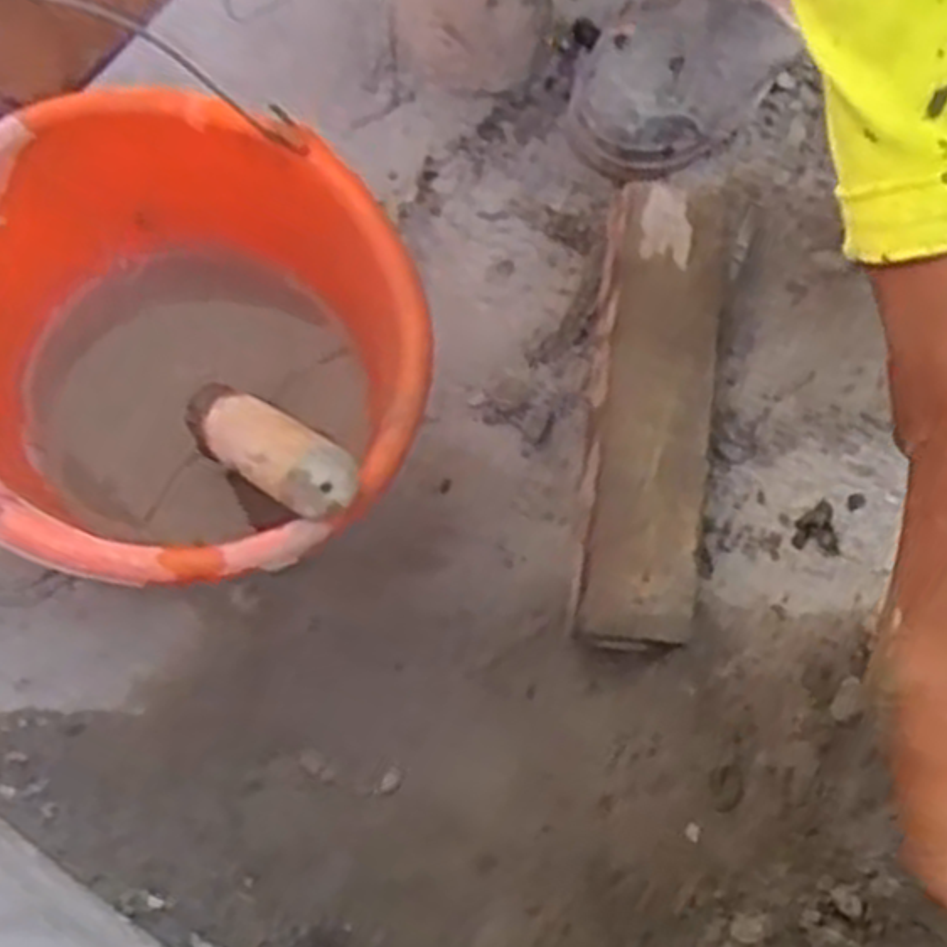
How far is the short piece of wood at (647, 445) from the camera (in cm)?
73.3
